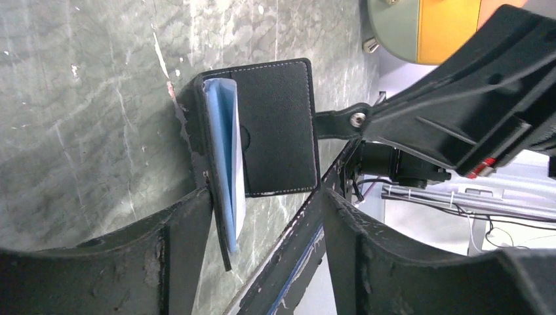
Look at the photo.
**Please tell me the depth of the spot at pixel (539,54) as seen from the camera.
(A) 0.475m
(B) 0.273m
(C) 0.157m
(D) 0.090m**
C

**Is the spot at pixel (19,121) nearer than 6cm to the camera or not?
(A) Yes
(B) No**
B

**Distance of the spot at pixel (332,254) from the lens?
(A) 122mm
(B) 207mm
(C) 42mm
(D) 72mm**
A

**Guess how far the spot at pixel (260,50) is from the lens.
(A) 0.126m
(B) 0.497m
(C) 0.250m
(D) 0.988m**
C

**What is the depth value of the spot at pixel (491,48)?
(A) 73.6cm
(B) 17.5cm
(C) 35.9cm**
B

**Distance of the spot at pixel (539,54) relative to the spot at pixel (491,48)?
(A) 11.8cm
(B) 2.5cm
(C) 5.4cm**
B

